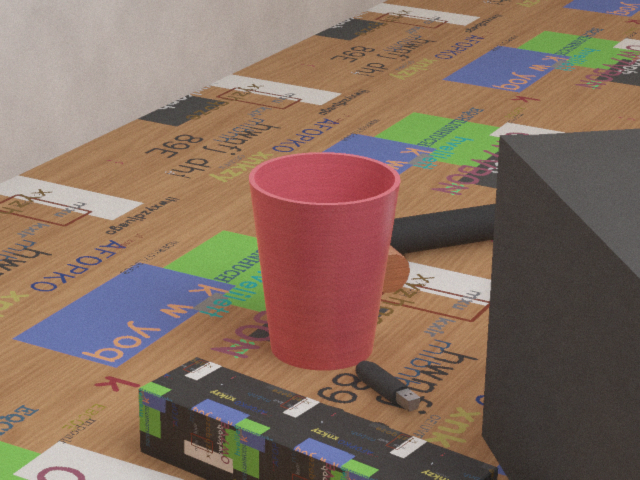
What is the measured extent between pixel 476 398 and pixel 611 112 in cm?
54.8

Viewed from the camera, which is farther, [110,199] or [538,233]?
[110,199]

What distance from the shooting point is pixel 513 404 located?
0.803 m

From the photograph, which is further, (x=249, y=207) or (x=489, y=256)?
(x=249, y=207)

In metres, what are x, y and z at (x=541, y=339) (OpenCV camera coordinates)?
(0.104, 0.047, 0.755)

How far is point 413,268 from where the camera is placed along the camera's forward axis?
3.499 ft

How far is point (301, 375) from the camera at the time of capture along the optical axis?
0.922m

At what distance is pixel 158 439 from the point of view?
0.827 meters

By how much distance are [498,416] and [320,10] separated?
0.844 m

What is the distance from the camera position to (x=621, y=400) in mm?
663

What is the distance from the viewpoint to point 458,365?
0.937 meters

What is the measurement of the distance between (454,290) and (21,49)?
388 mm

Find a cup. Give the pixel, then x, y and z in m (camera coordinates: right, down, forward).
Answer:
(323, 253), at (0.002, 0.007, 0.890)

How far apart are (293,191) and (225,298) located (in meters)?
0.103

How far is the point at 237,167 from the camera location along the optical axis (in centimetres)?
124.3

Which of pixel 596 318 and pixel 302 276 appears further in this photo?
pixel 302 276

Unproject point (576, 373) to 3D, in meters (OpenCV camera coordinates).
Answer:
(0.114, 0.059, 0.712)

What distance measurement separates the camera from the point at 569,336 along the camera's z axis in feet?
2.355
